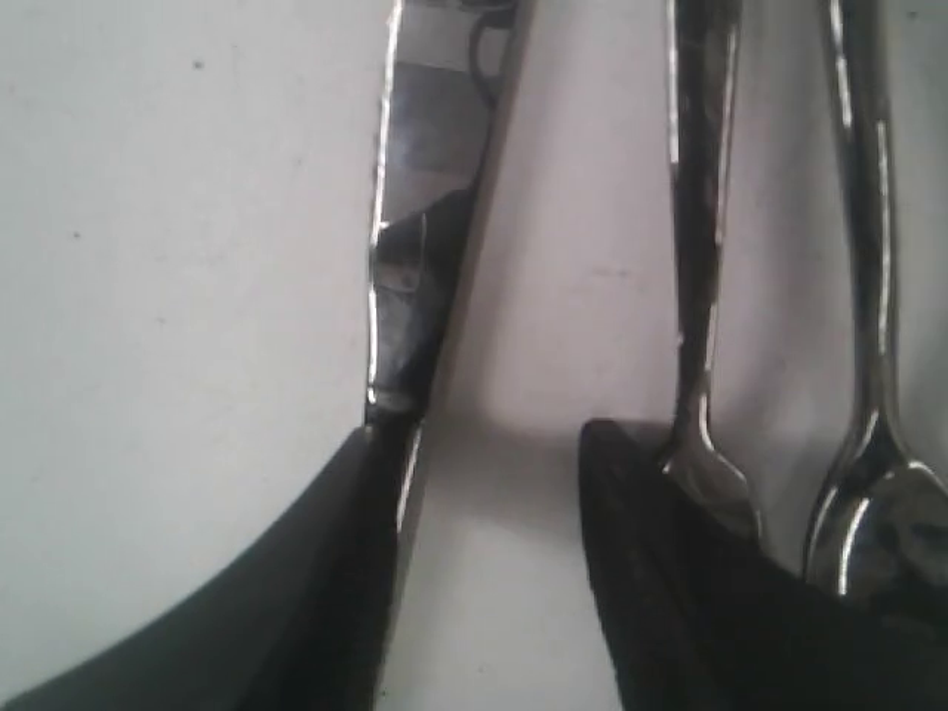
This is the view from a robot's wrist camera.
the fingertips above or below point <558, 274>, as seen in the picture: below
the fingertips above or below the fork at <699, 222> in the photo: below
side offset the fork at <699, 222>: 1.3 inches right
